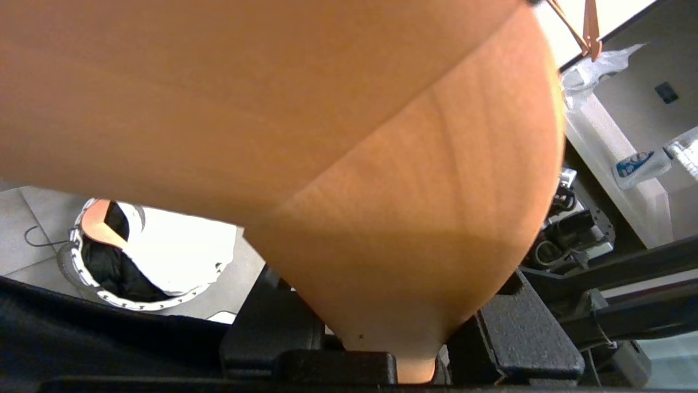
Can you see whether the point at <650, 47> or the point at <58, 233> is farther from the camera? Tell me briefly.
The point at <650, 47>, I'd say.
Find the real distance, not the image one, between the point at <58, 233> and the point at <124, 215>. Answer in a sentence.
I'd say 362 mm.
How far is the point at <620, 174> from where the picture was taken? Tell me briefly.
Looks like 1468 mm.
Tell me the distance from the camera to the point at <202, 254>. Answer in a sentence.
The camera is 960 mm from the point at <202, 254>.
